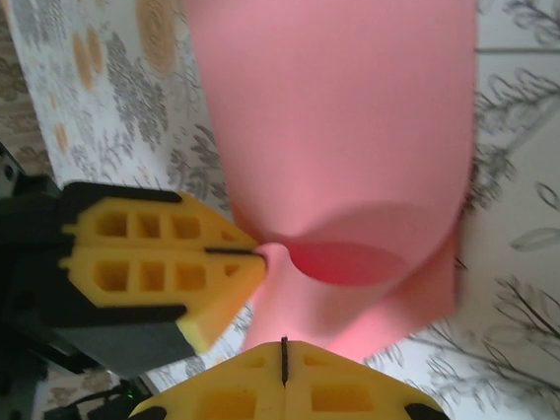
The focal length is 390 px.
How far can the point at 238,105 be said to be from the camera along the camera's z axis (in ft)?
0.44

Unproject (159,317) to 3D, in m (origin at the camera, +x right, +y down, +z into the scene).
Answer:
(-0.034, 0.031, 0.109)

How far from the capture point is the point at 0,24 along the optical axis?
599 mm

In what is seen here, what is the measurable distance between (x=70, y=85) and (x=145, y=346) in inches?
11.60

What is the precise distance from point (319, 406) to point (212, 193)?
11.4cm

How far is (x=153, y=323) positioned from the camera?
0.353 feet

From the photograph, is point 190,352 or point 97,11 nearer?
point 190,352

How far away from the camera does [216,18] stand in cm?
12.9

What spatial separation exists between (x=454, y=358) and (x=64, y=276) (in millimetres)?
105

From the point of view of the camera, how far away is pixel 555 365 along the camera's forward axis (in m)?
0.07

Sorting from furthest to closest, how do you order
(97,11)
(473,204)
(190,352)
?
(97,11)
(190,352)
(473,204)

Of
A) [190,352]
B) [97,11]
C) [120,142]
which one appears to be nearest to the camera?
[190,352]

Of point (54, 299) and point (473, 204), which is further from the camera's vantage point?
point (54, 299)

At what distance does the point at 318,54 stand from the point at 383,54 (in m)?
0.02

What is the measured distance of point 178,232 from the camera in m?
0.14

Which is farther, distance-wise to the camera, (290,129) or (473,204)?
(290,129)

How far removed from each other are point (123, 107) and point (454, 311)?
0.709 ft

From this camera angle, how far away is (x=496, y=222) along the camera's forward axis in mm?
74

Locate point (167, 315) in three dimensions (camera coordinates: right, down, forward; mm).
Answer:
(-32, 30, 110)

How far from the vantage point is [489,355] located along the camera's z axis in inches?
3.26

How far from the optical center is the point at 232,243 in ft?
0.44

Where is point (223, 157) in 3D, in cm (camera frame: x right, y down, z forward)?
(-2.2, -2.1, 15.2)

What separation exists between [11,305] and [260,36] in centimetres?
10.4
